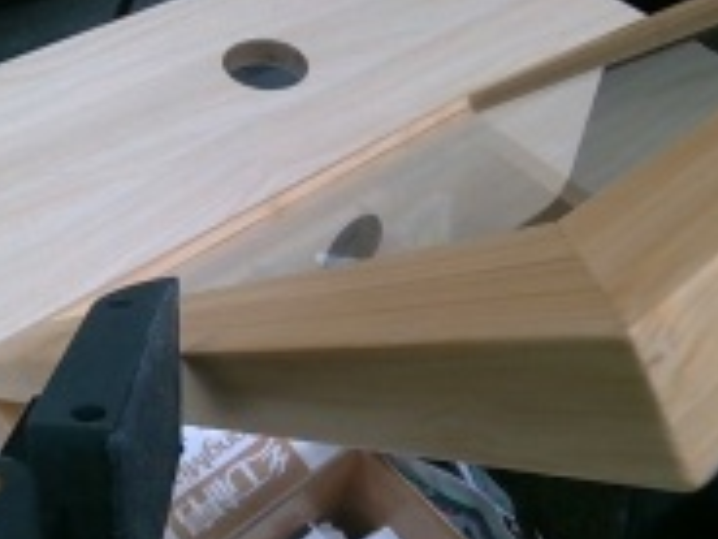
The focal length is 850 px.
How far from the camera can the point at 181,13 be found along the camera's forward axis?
51.8 centimetres

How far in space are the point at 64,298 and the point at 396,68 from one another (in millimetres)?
249

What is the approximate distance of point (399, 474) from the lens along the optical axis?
24.4cm

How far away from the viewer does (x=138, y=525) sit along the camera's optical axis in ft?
0.255

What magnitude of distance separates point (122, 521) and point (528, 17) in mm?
545

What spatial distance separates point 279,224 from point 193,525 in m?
0.105

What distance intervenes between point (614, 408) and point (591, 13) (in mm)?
554

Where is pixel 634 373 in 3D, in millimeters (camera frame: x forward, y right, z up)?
(68, 21, -8)

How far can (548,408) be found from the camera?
77 mm

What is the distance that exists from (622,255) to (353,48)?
1.501 feet

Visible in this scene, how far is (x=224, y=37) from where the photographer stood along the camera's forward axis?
50.7 cm

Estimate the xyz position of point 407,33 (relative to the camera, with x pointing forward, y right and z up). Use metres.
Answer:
(0.536, 0.028, 0.145)

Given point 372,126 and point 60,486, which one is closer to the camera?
point 60,486

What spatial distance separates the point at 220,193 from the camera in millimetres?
418

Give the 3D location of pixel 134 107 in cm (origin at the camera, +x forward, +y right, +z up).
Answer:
(45.1, -12.2, 8.7)

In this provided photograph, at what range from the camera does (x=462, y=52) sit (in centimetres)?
53.1

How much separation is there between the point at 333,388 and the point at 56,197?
13.27 inches

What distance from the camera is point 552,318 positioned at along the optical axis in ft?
0.244

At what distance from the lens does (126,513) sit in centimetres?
7.3
